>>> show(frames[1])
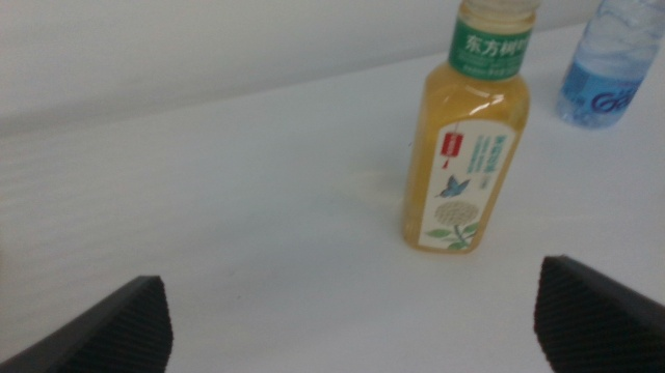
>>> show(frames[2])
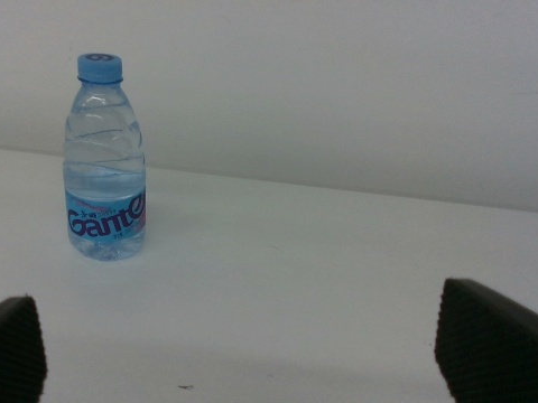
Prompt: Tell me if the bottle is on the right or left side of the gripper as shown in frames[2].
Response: Left.

